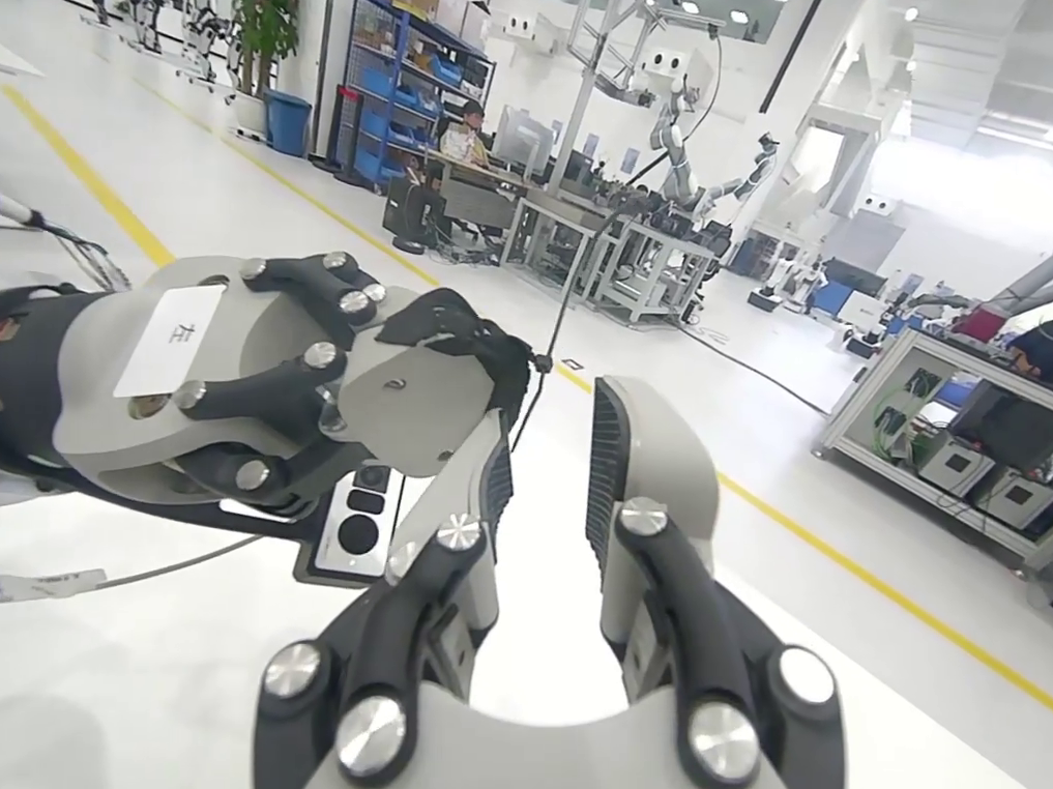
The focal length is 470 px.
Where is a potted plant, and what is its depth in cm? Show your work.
Position in the image: (265, 3)
Opposite edges: (232, 17), (297, 14)
Apparent span = √((297 − 232)² + (17 − 14)²) = 65 px
True span ≈ 57.1 cm
Distance = focal length × true span / apparent span = 470 × 57.1 / 65 = 412.9 cm
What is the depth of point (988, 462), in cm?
252.7
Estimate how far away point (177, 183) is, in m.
2.944
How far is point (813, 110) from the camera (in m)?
5.184
